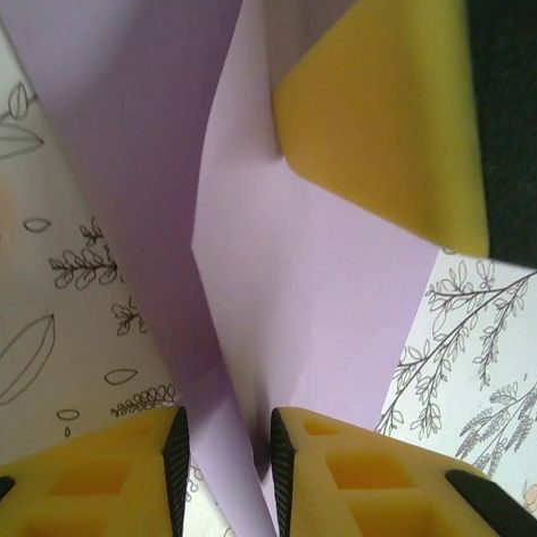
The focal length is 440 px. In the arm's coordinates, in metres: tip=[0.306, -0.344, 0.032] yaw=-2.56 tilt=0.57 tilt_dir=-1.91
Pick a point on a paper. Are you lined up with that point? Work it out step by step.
Paper: at (308, 275)
Where the gripper would land: (200, 399)
Error right in the image ≈ 0.030 m
Error up in the image ≈ 0.028 m
Image right, in the arm's axes = (cos(yaw), sin(yaw)) = (cos(-2.56), sin(-2.56)) = (-0.836, -0.549)
Image up, in the arm's axes = (-sin(yaw), cos(yaw)) = (0.549, -0.836)
Move = error right × image right + error up × image up = 0.030 × (-0.836, -0.549) + 0.028 × (0.549, -0.836) = (-0.010, -0.040) m
Goal = tip + move = (0.306, -0.344) + (-0.010, -0.040) = (0.296, -0.384) m
Length of the move = √((-0.010)² + (-0.040)²) = 0.041 m
Lined up (within 0.02 m)? 0.041 ≥ 0.02, so no
